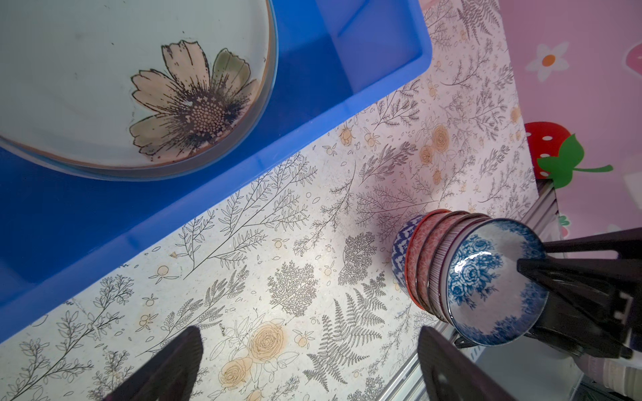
Query: Is the surface at [265, 323] at less than 100 mm from the camera? Reply YES or NO.
Result: NO
Query: depth from camera for the surface at [403, 251]
I need it in millimeters. Roughly is fine.
Result: 255
Query: Does the surface at [327, 357] or the surface at [355, 59] sit farther from the camera?
Result: surface at [327, 357]
Query: the surface at [148, 323] or the surface at [344, 267] nearer to camera
Result: surface at [148, 323]
